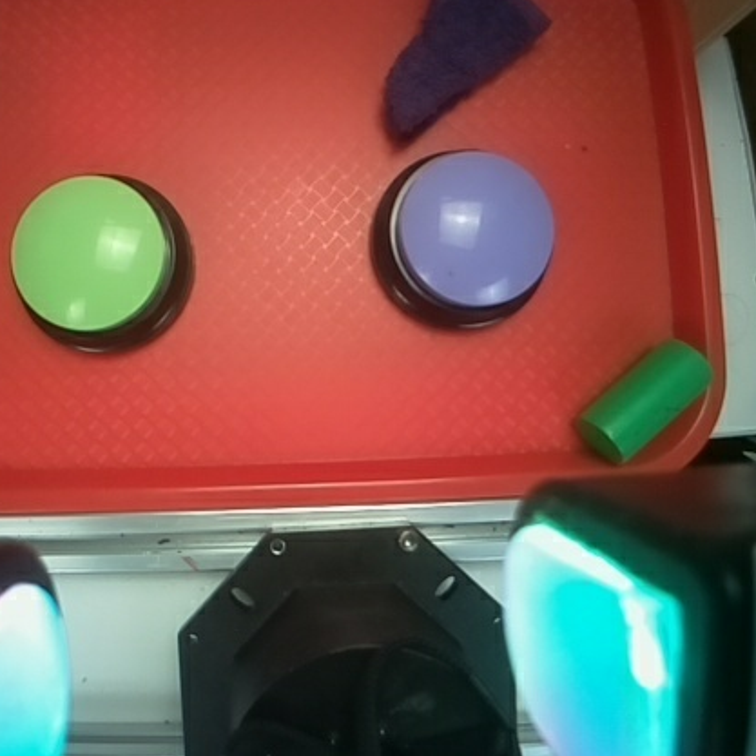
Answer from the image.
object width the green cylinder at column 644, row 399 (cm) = 3
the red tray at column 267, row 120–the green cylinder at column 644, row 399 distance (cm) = 23
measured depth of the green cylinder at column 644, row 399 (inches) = 11
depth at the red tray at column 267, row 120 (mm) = 302
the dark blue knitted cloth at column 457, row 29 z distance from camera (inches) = 11
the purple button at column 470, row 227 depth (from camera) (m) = 0.26
